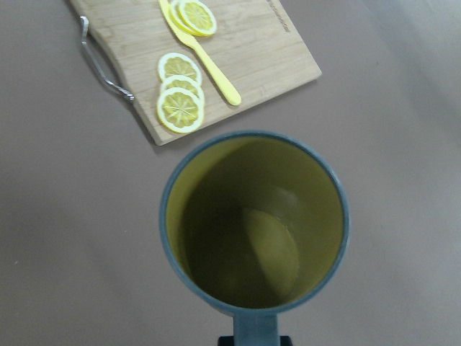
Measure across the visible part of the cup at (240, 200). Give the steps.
Real size ~ 7.7 cm
Edges: (206, 142), (302, 302)
Size in the image = sqrt((302 - 206)**2 + (302 - 142)**2) = 187 px
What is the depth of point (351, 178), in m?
0.553
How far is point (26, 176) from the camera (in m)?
0.329
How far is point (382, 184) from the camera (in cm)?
58.6
